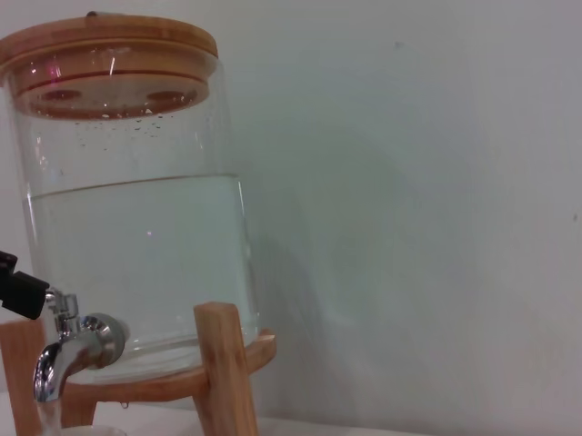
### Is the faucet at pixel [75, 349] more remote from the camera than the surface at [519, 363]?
no

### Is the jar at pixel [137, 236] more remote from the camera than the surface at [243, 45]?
no

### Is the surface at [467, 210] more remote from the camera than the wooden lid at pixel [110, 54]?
yes

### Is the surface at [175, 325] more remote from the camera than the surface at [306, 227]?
no

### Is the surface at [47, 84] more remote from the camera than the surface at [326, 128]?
no

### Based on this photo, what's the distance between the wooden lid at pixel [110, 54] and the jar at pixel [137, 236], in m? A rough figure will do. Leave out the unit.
0.11

